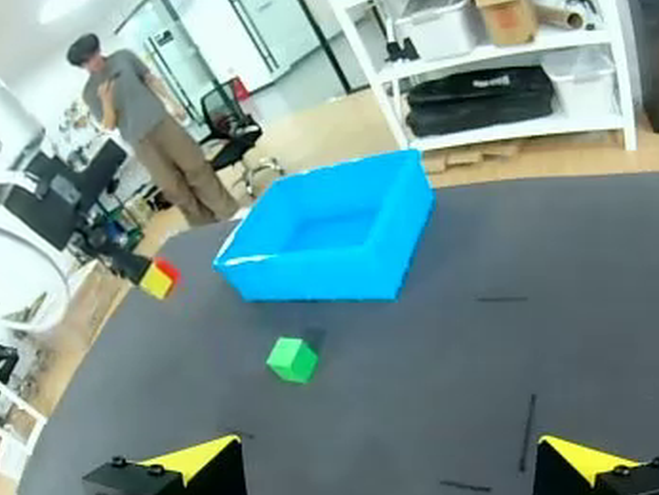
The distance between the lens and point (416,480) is twenty-four centimetres.
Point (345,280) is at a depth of thirty-nine centimetres.
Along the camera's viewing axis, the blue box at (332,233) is fifty-three centimetres out.
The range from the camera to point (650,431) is seventeen centimetres.
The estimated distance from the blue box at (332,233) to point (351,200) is five centimetres.
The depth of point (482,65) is one hundred eighty-eight centimetres.
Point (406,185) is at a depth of forty-one centimetres.
